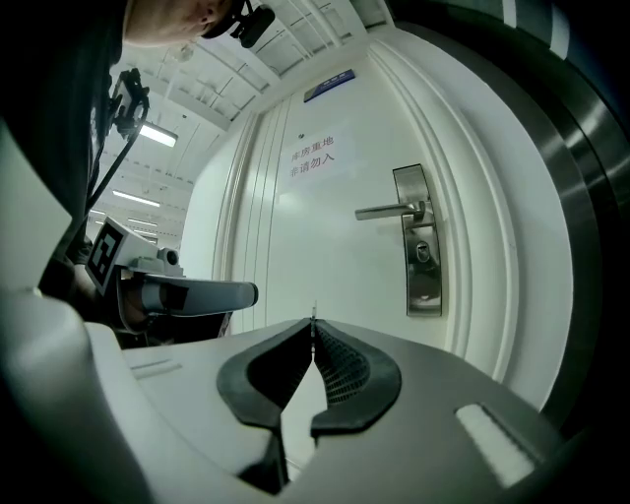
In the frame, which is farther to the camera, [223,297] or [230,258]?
[230,258]

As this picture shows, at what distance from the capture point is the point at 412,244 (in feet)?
0.902

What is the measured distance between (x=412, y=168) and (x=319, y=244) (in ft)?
1.011

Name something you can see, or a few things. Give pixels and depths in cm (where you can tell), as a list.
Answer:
- keyhole (421, 255): 26.1 cm
- thin metal key (314, 310)

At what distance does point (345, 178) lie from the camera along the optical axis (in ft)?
1.327

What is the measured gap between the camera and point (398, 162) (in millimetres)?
321

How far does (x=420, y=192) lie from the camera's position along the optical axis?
277 millimetres

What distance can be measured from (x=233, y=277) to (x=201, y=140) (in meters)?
2.265

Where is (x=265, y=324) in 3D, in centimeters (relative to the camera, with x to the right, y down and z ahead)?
(-18.0, 27.9, 48.9)

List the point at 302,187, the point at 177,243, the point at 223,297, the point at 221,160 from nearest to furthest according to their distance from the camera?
the point at 223,297
the point at 302,187
the point at 221,160
the point at 177,243

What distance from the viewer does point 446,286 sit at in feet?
0.729

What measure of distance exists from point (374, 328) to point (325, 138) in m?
0.616

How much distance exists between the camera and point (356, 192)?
1.235 feet

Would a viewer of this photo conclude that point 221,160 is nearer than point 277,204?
No

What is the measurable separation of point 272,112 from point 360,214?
1.104 metres

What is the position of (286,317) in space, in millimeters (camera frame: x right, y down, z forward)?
(-88, 220, 437)

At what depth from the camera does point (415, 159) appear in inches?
11.55

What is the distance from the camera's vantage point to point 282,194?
1.810 ft
